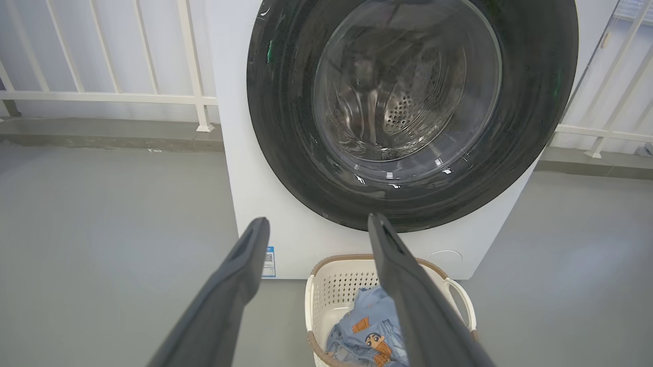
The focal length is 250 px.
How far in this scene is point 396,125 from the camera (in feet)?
1.540

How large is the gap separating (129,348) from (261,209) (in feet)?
1.187

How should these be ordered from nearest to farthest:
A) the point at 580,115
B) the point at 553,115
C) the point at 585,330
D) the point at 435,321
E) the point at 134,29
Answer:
the point at 435,321, the point at 553,115, the point at 585,330, the point at 134,29, the point at 580,115

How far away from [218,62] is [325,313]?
52.3cm

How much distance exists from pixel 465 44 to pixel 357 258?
433 millimetres

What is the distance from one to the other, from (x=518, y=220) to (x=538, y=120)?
704 millimetres

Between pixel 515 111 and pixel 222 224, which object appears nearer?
pixel 515 111

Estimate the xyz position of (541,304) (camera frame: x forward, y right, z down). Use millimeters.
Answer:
(610, 537, 312)

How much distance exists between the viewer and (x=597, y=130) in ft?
4.334

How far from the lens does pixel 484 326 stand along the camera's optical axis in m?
0.550

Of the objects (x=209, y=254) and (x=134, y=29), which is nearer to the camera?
(x=209, y=254)

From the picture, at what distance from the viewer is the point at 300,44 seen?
34.2 cm

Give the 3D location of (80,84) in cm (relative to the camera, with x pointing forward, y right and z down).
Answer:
(110.0, -111.9, -43.7)

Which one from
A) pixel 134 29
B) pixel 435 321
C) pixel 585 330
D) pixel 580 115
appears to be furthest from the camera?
pixel 580 115

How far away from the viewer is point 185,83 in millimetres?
1165

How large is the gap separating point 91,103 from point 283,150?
1456mm

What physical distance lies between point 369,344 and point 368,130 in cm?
36.7

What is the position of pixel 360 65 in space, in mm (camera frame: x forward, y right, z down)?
(408, 57, -185)

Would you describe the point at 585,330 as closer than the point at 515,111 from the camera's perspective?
No

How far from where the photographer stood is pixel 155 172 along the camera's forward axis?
103.7 cm

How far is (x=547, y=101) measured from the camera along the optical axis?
35.8cm

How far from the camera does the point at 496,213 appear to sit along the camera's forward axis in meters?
0.523

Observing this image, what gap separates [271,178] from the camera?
0.456 meters
